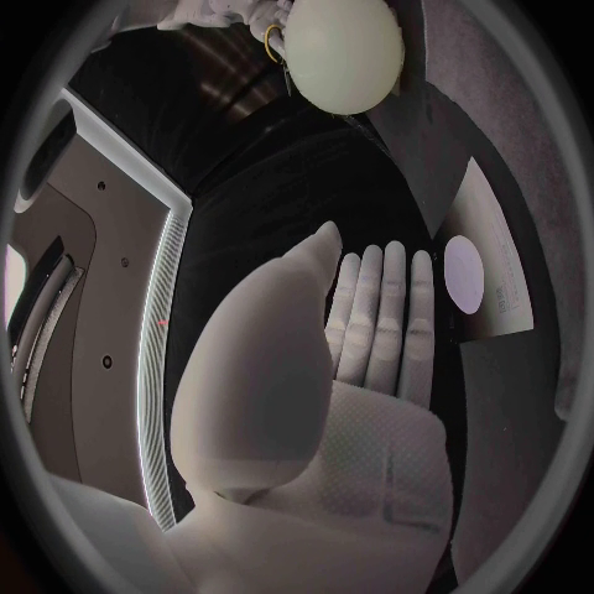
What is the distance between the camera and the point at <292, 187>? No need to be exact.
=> 0.82 meters
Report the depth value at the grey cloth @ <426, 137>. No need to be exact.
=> 0.16 meters
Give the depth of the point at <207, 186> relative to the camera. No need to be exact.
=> 1.30 meters
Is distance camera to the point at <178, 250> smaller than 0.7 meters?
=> No
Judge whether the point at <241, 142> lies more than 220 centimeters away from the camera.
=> No
